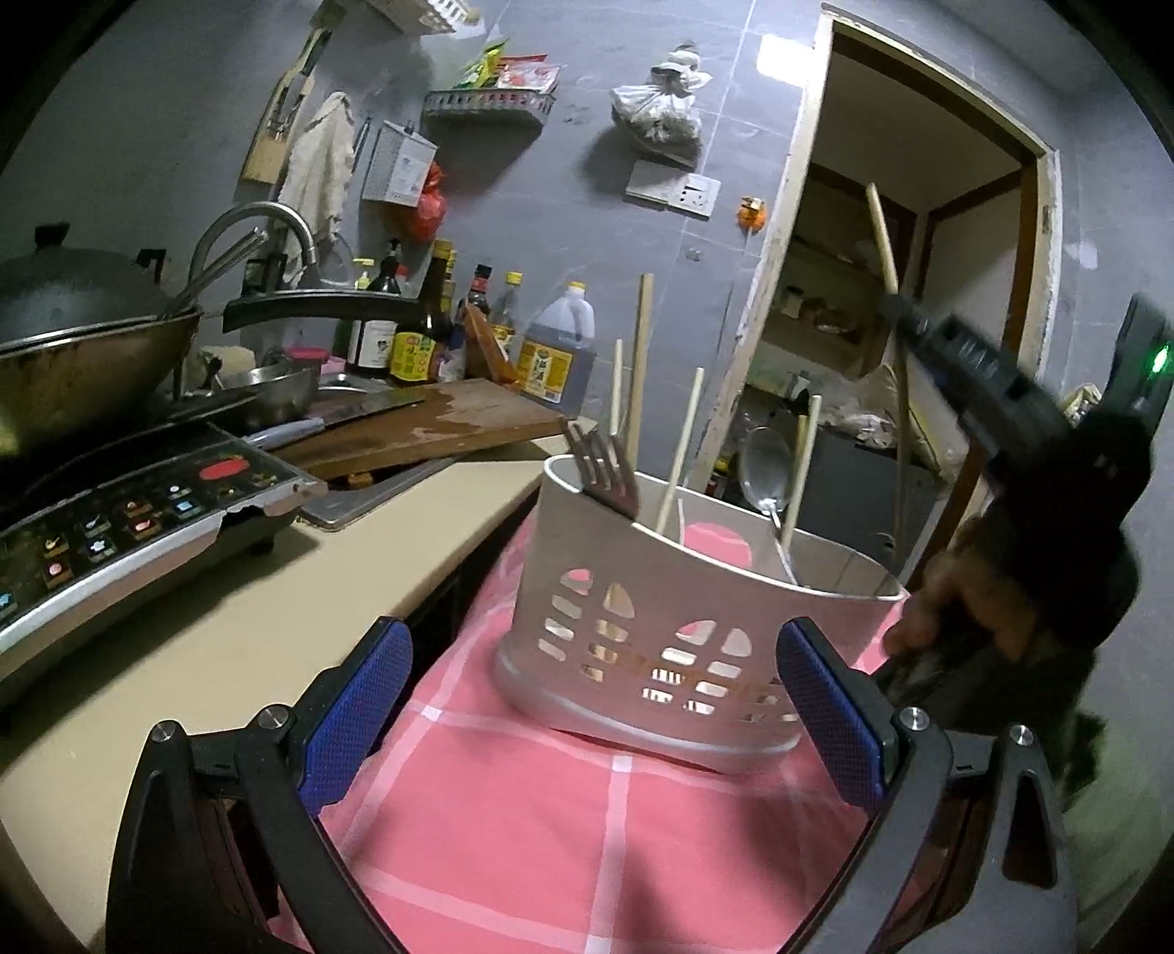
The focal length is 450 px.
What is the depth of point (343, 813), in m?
0.131
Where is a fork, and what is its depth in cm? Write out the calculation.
Location: (605, 472)
Endpoints: (581, 476), (627, 460)
Span in the image = √((627 - 581)² + (476 - 460)²) = 49 px
Actual span ≈ 1.9 cm
Depth = focal length · actual span / span in the image = 450 · 1.9 / 49 = 17.4 cm
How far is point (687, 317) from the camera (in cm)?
80.3
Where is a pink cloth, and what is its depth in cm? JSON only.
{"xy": [491, 833], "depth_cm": 14.6}
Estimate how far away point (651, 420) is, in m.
0.879
